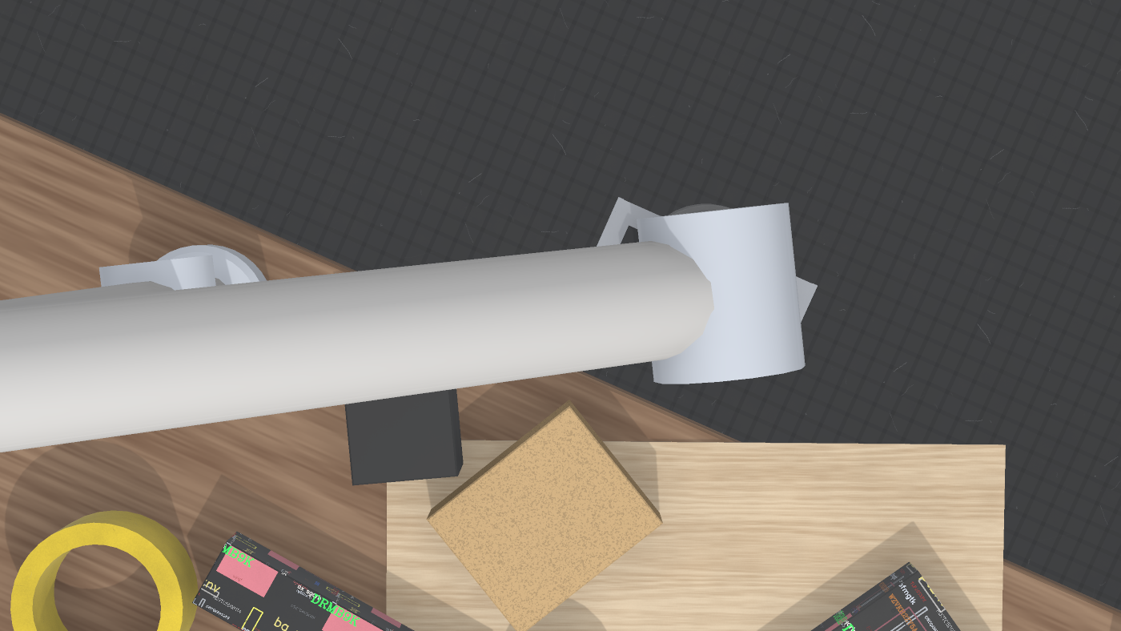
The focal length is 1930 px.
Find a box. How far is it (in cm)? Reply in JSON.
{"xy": [544, 517], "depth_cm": 114.1}
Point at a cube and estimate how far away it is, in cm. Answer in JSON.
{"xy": [404, 438], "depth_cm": 112.0}
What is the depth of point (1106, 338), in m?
2.041
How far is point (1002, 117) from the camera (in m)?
2.030
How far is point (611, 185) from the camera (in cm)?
203.4
